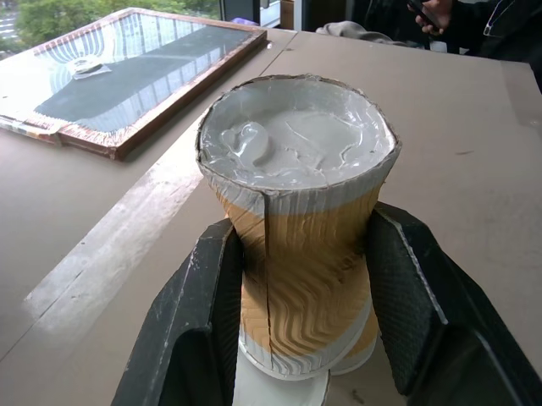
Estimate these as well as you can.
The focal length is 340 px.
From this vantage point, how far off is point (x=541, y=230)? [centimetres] Roughly 28.5 centimetres.
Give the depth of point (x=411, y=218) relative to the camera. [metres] It's roughly 0.084 metres from the lens.
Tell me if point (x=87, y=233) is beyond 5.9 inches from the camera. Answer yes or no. yes
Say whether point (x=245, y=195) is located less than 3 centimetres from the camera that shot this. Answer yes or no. no
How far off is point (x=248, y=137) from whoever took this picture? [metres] It's 0.097 metres away.
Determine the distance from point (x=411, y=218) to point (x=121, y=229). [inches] Just about 10.3 inches.
